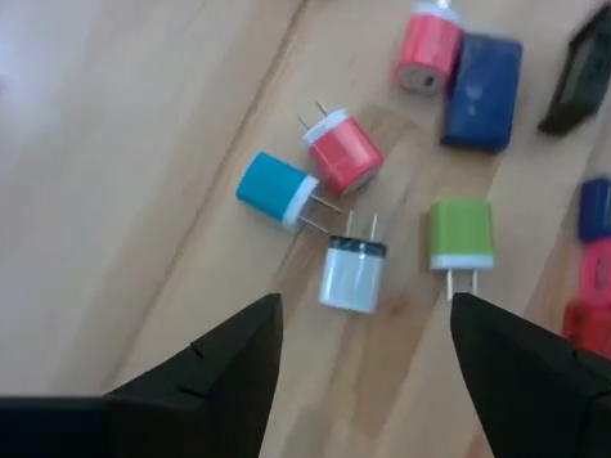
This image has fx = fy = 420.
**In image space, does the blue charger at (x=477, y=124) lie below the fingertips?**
no

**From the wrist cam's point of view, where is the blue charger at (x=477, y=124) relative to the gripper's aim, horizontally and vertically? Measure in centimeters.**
right 6.5 and up 3.6

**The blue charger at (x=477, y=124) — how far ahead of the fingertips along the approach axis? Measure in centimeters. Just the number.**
12.6

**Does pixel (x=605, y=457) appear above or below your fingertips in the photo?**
below

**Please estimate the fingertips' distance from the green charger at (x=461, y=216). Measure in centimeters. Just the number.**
10.8

